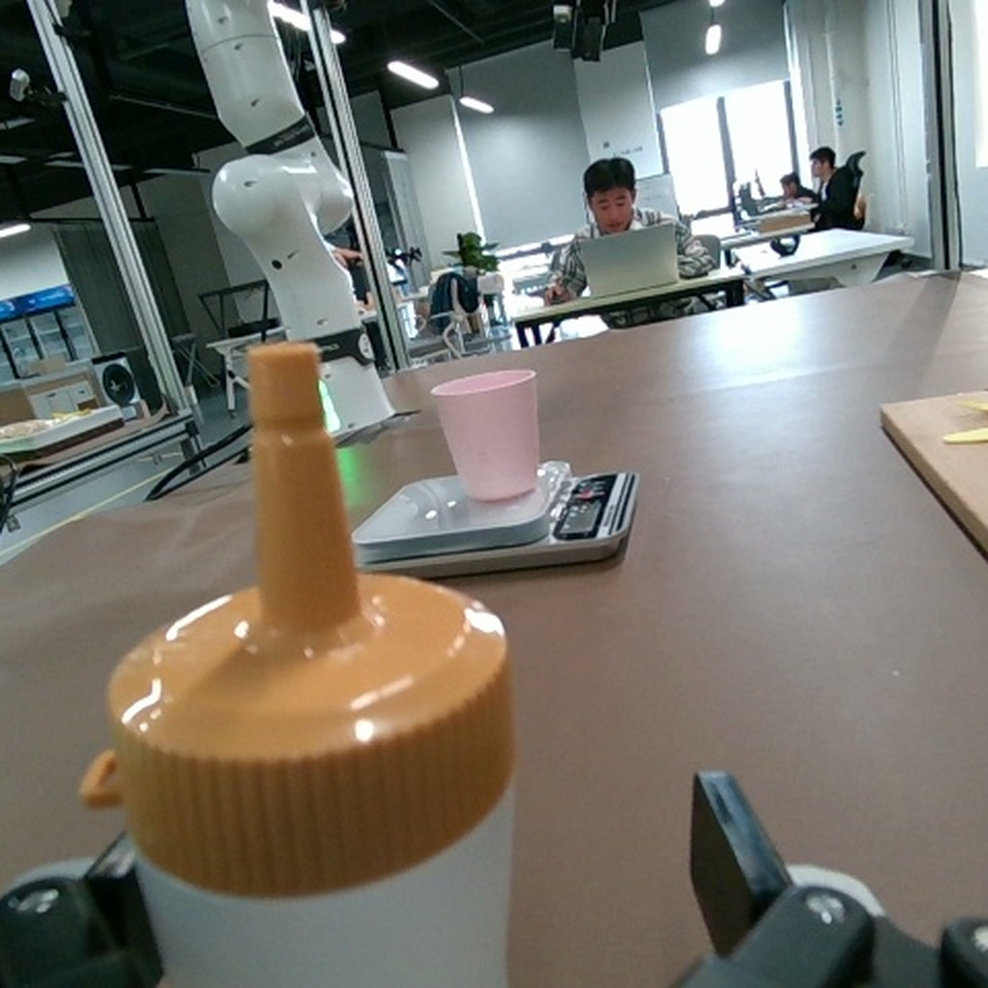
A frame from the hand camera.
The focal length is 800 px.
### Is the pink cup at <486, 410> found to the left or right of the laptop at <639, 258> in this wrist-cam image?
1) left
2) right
1

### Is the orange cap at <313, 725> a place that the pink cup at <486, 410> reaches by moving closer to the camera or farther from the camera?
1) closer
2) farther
1

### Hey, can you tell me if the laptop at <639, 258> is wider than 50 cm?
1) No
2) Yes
1

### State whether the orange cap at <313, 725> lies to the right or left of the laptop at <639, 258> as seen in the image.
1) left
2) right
1

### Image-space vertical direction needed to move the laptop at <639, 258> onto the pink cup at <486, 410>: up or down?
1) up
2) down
2

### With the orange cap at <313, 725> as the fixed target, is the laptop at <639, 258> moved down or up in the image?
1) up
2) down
2

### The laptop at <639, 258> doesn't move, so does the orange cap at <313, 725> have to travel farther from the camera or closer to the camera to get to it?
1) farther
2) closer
1

